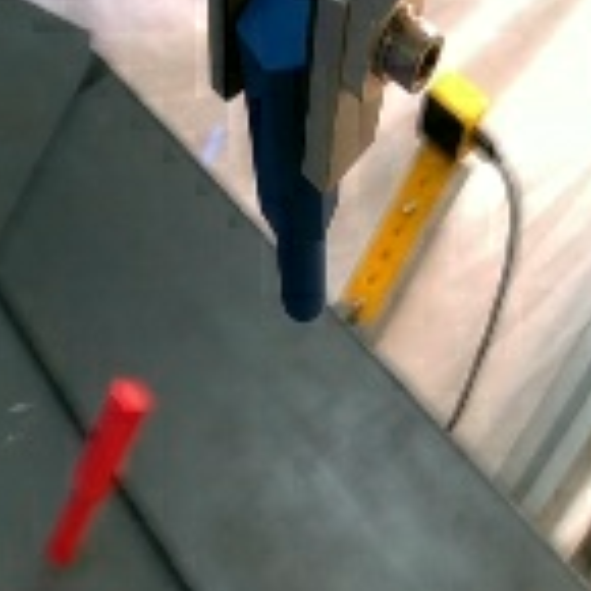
The point at <438, 2> appears at a camera distance of 594 mm.
Judging by eye, the point at <218, 584> is 449 mm from the camera.
Out of the point at <336, 544> and the point at <156, 291>, the one further from the camera is the point at <156, 291>.
Seen from the camera, the point at <409, 389> lies at a depth of 523 mm.
